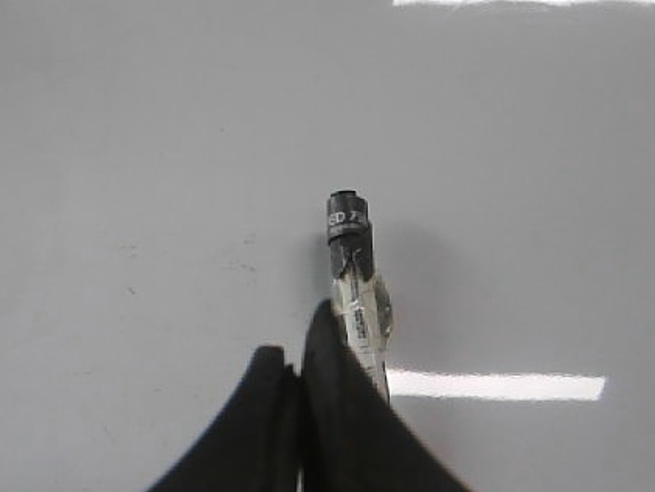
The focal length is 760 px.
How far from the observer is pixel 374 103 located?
398 millimetres

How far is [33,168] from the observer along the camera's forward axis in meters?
0.381

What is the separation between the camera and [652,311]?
378 mm

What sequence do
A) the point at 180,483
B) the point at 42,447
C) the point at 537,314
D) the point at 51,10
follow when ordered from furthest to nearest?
the point at 51,10
the point at 537,314
the point at 42,447
the point at 180,483

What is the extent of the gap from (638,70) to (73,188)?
301 mm

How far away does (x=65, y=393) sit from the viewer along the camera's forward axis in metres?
0.356

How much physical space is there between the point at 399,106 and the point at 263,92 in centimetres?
7.2

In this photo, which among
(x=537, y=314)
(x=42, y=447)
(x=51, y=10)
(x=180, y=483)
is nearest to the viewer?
(x=180, y=483)

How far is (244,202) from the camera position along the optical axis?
382 mm

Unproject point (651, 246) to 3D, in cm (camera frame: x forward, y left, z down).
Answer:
(38.6, -16.1, 0.0)

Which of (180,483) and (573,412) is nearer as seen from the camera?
(180,483)

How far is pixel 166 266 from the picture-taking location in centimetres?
37.3

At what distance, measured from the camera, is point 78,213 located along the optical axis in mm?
376

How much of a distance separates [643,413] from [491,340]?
7.7cm

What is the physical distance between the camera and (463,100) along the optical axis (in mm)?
401

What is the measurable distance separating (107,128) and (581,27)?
0.258 meters

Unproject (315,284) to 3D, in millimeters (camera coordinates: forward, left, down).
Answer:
(374, 6, 19)

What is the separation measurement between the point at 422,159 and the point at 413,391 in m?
0.118

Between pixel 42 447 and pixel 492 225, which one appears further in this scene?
pixel 492 225

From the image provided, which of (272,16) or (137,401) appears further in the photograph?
(272,16)

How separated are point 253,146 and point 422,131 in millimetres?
88

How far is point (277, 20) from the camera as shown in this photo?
1.333ft

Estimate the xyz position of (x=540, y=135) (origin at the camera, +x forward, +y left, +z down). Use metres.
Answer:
(0.398, -0.111, -0.057)
